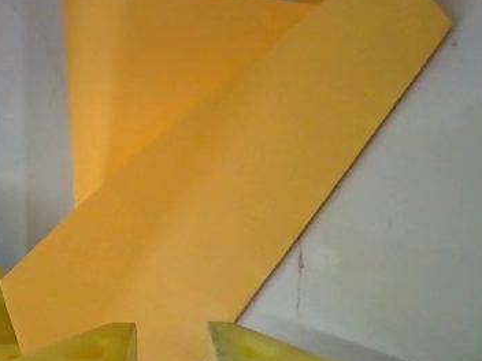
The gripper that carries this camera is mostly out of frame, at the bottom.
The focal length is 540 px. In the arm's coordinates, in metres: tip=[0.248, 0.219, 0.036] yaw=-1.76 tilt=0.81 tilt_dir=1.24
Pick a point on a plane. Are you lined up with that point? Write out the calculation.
Plane: at (222, 185)
Spot straight below the gripper: (257, 293)
Gap right in the picture ≈ -0.006 m
Gap up in the picture ≈ 0.023 m
Picture right, in the arm's axes = (cos(yaw), sin(yaw)) = (cos(-1.76), sin(-1.76)) = (-0.188, -0.982)
Picture up, in the arm's axes = (-sin(yaw), cos(yaw)) = (0.982, -0.188)
Move = gap right · picture right + gap up · picture up = -0.006 · (-0.188, -0.982) + 0.023 · (0.982, -0.188) = (0.024, 0.002) m
Goal = tip + move = (0.248, 0.219) + (0.024, 0.002) = (0.272, 0.221) m
Distance to move = √(0.024² + 0.002²) = 0.024 m
Lined up (within 0.02 m)? 0.024 ≥ 0.02, so no
